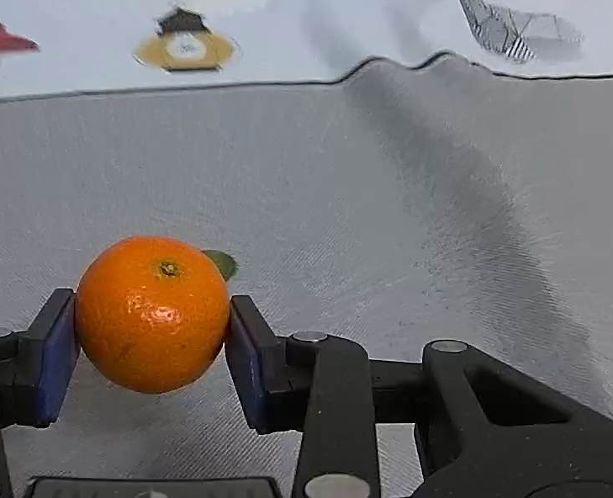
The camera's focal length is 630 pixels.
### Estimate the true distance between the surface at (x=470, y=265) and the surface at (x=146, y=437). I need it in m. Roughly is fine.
Just about 0.15 metres.

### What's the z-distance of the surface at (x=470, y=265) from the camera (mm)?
It's roughly 267 millimetres from the lens.

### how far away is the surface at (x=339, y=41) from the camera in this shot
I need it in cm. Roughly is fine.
39 centimetres, roughly.

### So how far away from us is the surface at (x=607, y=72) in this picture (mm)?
It's roughly 427 millimetres from the lens.

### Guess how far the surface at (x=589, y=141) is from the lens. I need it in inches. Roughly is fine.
The surface at (x=589, y=141) sits about 14 inches away.

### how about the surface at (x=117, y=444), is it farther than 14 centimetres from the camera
Yes

